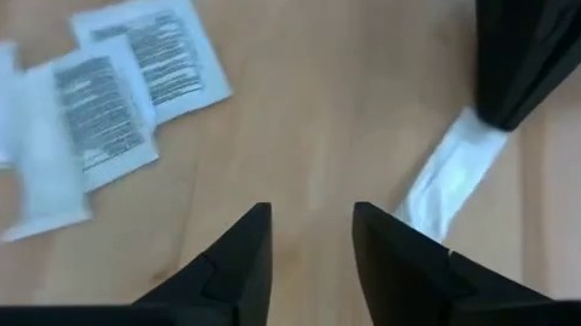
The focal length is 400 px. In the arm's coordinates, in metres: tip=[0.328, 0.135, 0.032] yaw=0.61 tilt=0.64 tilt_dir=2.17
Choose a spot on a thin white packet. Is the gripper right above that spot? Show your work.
Thin white packet: at (460, 163)
Where the gripper would land: (311, 237)
Offset right in the image ≈ 0.062 m
Offset up in the image ≈ 0.031 m
Image right, in the arm's axes = (cos(yaw), sin(yaw)) = (cos(0.61), sin(0.61)) = (0.820, 0.573)
Image up, in the arm's axes = (-sin(yaw), cos(yaw)) = (-0.573, 0.820)
Move = offset right · image right + offset up · image up = 0.062 · (0.820, 0.573) + 0.031 · (-0.573, 0.820) = (0.033, 0.061) m
New position = tip + move = (0.328, 0.135) + (0.033, 0.061) = (0.361, 0.196) m
Length of the move = √(0.033² + 0.061²) = 0.069 m
Lined up (within 0.02 m)? 0.069 ≥ 0.02, so no
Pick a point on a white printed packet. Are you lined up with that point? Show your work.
White printed packet: at (96, 79)
Where the gripper would land: (311, 237)
Offset right in the image ≈ -0.085 m
Offset up in the image ≈ 0.061 m
Image right, in the arm's axes = (cos(yaw), sin(yaw)) = (cos(0.61), sin(0.61)) = (0.820, 0.573)
Image up, in the arm's axes = (-sin(yaw), cos(yaw)) = (-0.573, 0.820)
Move = offset right · image right + offset up · image up = -0.085 · (0.820, 0.573) + 0.061 · (-0.573, 0.820) = (-0.105, 0.001) m
New position = tip + move = (0.328, 0.135) + (-0.105, 0.001) = (0.223, 0.136) m
Length of the move = √((-0.105)² + 0.001²) = 0.105 m
Lined up (within 0.02 m)? 0.105 ≥ 0.02, so no
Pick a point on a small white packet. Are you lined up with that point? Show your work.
Small white packet: at (158, 19)
Where the gripper would land: (311, 237)
Offset right in the image ≈ -0.065 m
Offset up in the image ≈ 0.090 m
Image right, in the arm's axes = (cos(yaw), sin(yaw)) = (cos(0.61), sin(0.61)) = (0.820, 0.573)
Image up, in the arm's axes = (-sin(yaw), cos(yaw)) = (-0.573, 0.820)
Move = offset right · image right + offset up · image up = -0.065 · (0.820, 0.573) + 0.090 · (-0.573, 0.820) = (-0.105, 0.037) m
New position = tip + move = (0.328, 0.135) + (-0.105, 0.037) = (0.223, 0.172) m
Length of the move = √((-0.105)² + 0.037²) = 0.111 m
Lined up (within 0.02 m)? 0.111 ≥ 0.02, so no
